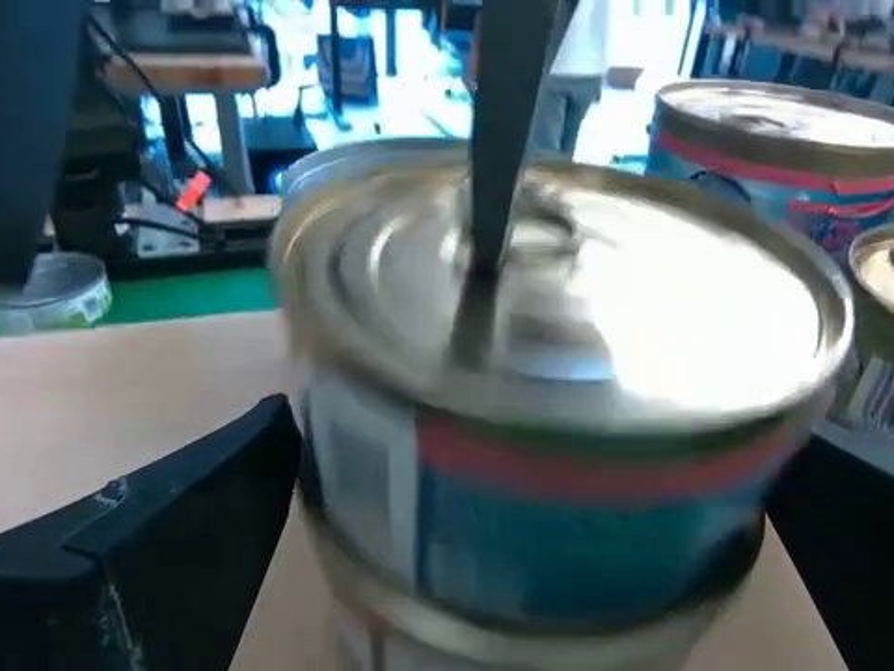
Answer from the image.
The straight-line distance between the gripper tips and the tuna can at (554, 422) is 42 millimeters.
